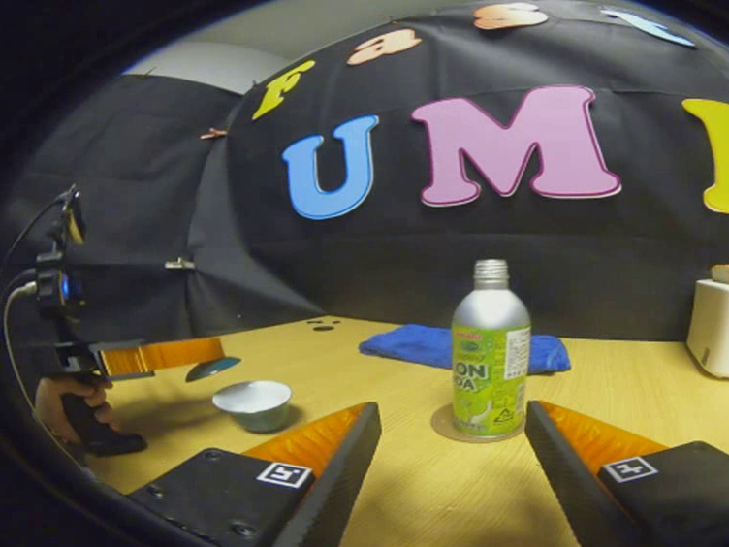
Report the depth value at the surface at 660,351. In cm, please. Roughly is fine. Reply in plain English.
30 centimetres.

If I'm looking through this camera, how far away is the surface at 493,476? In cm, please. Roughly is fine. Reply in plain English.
That's 17 centimetres.

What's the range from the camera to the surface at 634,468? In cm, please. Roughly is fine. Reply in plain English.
That's 4 centimetres.

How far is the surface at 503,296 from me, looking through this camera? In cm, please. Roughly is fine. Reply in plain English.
The camera is 21 centimetres from the surface at 503,296.

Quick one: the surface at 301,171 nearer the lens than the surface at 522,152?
no

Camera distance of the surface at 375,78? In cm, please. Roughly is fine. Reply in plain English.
55 centimetres, roughly.

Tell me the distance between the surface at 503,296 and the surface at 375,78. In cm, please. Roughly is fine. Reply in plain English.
My estimate is 61 centimetres.

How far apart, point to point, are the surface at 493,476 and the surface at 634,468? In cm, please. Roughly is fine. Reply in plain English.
I'd say 16 centimetres.

